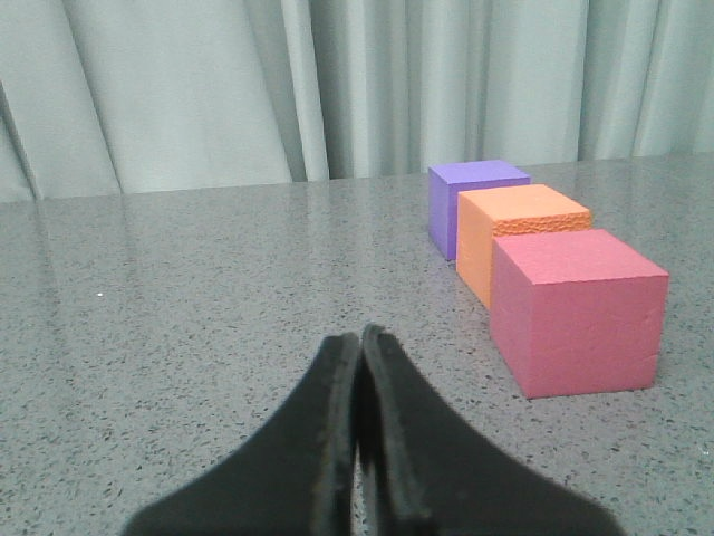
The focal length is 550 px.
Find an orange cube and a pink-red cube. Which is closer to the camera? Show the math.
Orange cube: pixel (515, 229), depth ≈ 31.4 cm
Pink-red cube: pixel (579, 312), depth ≈ 24.1 cm
Depths: 24.1 < 31.4
Answer: pink-red cube
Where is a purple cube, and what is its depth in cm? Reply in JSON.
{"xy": [444, 210], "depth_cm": 40.9}
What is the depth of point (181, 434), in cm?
24.5
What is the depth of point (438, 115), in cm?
65.1
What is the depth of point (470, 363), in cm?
28.5
